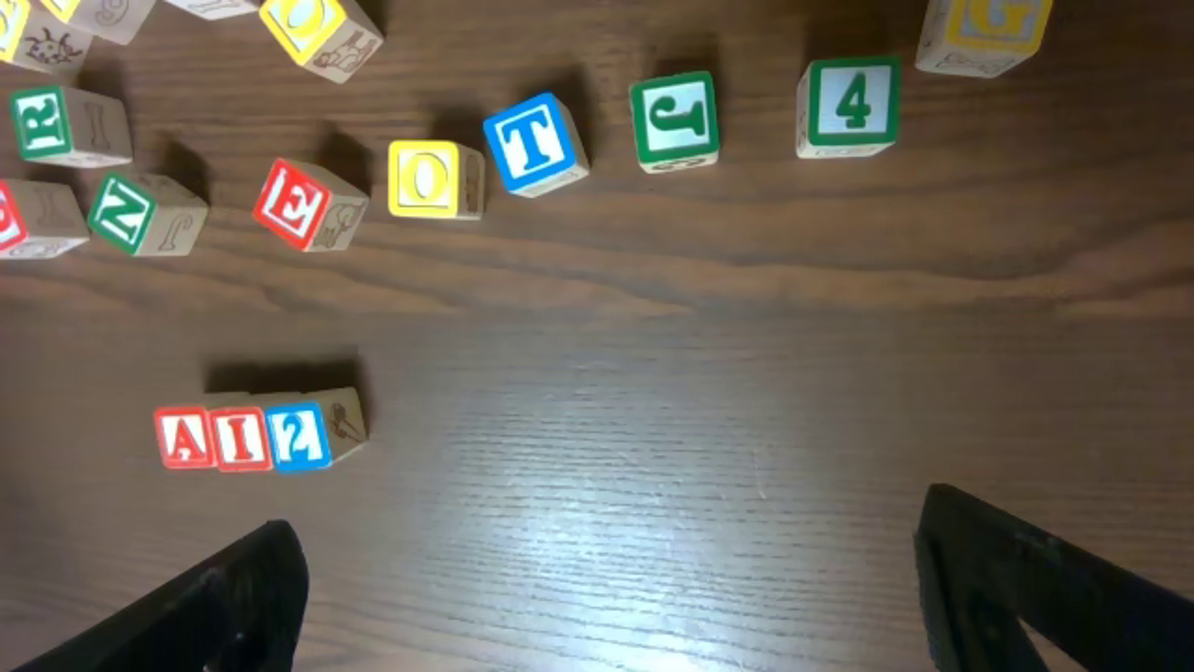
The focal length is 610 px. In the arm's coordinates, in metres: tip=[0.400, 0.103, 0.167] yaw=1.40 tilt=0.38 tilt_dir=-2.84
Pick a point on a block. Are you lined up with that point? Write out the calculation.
Block: pixel (532, 137)
Going straight down, the gripper lands at: (665, 379)
Error right in the picture ~ -0.050 m
Error up in the picture ~ 0.097 m
Picture right, in the arm's axes = (cos(yaw), sin(yaw)) = (cos(1.40), sin(1.40)) = (0.170, 0.985)
Picture up, in the arm's axes = (-sin(yaw), cos(yaw)) = (-0.985, 0.170)
Move = error right * picture right + error up * picture up = -0.050 * (0.170, 0.985) + 0.097 * (-0.985, 0.170) = (-0.104, -0.033) m
Target = tip + move = (0.400, 0.103) + (-0.104, -0.033) = (0.296, 0.070) m
Distance to move = sqrt((-0.104)**2 + (-0.033)**2) = 0.109 m
Lined up (within 0.02 m)? 0.109 >= 0.02, so no
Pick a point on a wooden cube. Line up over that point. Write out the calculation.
Wooden cube: pixel (312, 206)
Going straight down, the gripper lands at: (665, 379)
Error right in the picture ~ -0.146 m
Error up in the picture ~ 0.073 m
Picture right, in the arm's axes = (cos(yaw), sin(yaw)) = (cos(1.40), sin(1.40)) = (0.170, 0.985)
Picture up, in the arm's axes = (-sin(yaw), cos(yaw)) = (-0.985, 0.170)
Move = error right * picture right + error up * picture up = -0.146 * (0.170, 0.985) + 0.073 * (-0.985, 0.170) = (-0.097, -0.131) m
Target = tip + move = (0.400, 0.103) + (-0.097, -0.131) = (0.303, -0.028) m
Distance to move = sqrt((-0.097)**2 + (-0.131)**2) = 0.163 m
Lined up before moving (within 0.02 m)? 0.163 >= 0.02, so no
